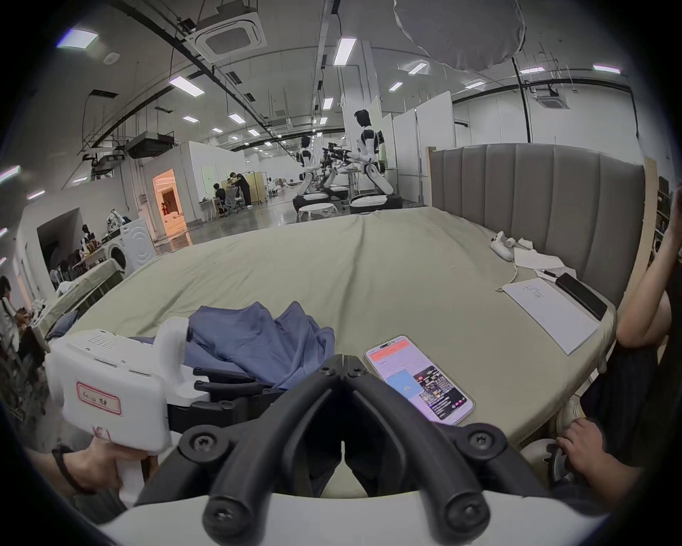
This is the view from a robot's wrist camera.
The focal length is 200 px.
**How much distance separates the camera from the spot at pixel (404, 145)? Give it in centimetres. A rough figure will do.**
Roughly 328 centimetres.

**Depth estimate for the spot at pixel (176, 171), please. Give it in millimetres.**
Roughly 5022 millimetres.

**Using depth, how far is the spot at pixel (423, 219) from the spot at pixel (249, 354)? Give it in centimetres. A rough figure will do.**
Roughly 88 centimetres.

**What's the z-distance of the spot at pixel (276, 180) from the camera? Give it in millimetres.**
Roughly 7049 millimetres.

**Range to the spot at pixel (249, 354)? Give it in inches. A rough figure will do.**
Roughly 10 inches.

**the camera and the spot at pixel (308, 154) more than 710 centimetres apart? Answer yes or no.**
No.

